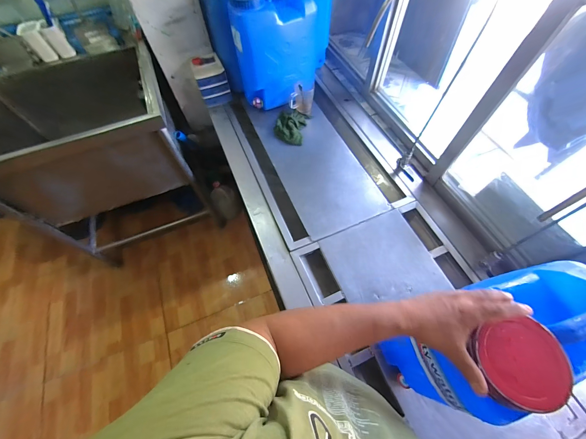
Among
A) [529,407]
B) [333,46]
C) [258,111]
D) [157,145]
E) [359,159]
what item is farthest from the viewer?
[333,46]

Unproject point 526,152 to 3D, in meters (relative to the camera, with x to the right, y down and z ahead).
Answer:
(1.137, -0.327, 1.206)

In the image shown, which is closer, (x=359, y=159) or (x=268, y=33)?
(x=268, y=33)

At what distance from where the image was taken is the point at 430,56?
46.59 inches

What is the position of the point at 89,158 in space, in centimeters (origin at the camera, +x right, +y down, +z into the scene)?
(-78.3, -23.4, 95.6)

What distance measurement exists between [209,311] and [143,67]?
3.860 feet

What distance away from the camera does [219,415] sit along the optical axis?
18.1 centimetres

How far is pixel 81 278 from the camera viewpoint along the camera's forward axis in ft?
4.75

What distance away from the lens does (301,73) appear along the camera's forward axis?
106.6 cm

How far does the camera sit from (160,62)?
1.12m

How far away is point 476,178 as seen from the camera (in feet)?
3.49

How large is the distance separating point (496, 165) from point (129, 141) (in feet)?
4.87

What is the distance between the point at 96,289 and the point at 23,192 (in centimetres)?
69.8

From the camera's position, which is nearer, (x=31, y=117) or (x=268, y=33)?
(x=268, y=33)

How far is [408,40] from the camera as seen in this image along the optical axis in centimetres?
124.1

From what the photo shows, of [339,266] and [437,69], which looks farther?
[437,69]

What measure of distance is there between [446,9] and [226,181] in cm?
137.0

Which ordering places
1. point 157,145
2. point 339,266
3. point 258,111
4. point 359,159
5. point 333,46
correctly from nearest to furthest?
point 339,266 → point 157,145 → point 359,159 → point 258,111 → point 333,46

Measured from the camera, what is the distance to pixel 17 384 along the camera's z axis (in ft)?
3.98

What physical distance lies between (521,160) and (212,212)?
161.2 centimetres

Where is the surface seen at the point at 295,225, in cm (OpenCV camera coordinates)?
(1.0, 2.2, 90.6)

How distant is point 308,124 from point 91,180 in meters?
0.96

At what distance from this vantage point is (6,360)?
4.136ft
